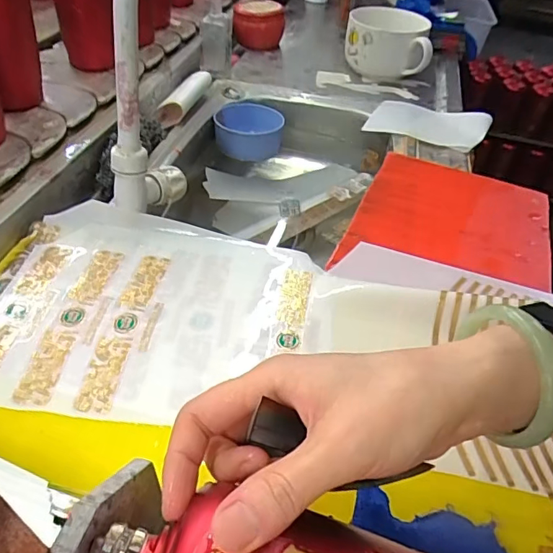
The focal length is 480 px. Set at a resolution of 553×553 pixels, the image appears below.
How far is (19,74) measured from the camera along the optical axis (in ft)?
2.071

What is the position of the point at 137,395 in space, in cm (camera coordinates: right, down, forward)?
(-10.8, 9.2, 37.4)

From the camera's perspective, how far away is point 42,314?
0.426 meters

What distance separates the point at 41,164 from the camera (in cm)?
56.0

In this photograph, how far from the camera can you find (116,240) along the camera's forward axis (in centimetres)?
49.5

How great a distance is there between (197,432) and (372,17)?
2.834 ft

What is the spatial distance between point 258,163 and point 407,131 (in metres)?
0.239

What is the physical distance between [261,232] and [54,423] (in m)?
0.395

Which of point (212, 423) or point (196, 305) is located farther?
point (196, 305)

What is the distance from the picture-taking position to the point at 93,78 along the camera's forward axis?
73.3 cm

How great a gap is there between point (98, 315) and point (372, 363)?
0.973ft

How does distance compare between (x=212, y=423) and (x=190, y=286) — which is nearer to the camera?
(x=212, y=423)

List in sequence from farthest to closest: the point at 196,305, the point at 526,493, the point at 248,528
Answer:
the point at 196,305 → the point at 526,493 → the point at 248,528

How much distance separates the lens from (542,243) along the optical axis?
54.9 cm

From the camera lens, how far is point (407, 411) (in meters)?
0.191

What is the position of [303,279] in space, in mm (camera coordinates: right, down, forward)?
(26, 3, 464)

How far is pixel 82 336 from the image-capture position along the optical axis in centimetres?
41.1

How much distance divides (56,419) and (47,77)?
577 millimetres

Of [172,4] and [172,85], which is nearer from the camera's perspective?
[172,85]

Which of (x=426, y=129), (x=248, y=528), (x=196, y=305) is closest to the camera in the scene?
(x=248, y=528)

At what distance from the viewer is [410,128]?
75.9 centimetres

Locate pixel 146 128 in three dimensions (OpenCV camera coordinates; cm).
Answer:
(-17.7, -20.2, 65.5)
